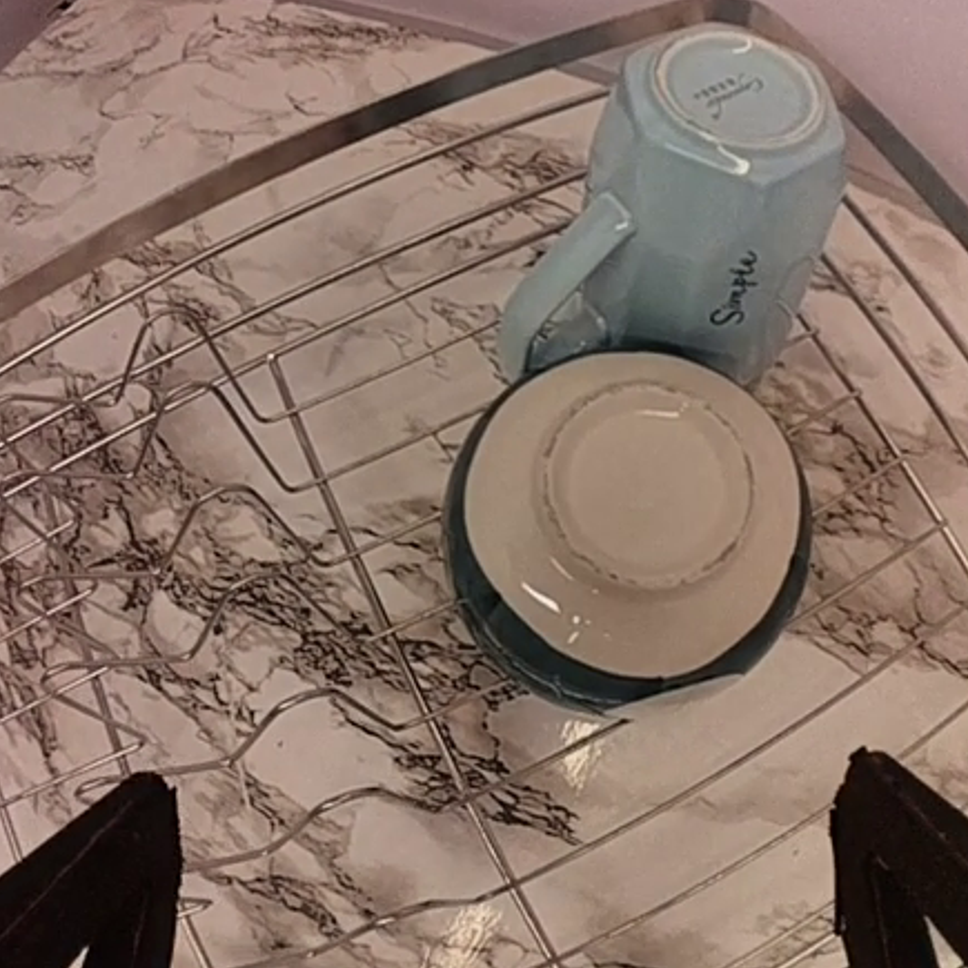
**Which way should the gripper drift, left or right, to steer clear of the mug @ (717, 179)?**
left

**Should someone behind the camera, looking the same way, grab the mug with their right or left hand to avoid reaching across their body?**
right

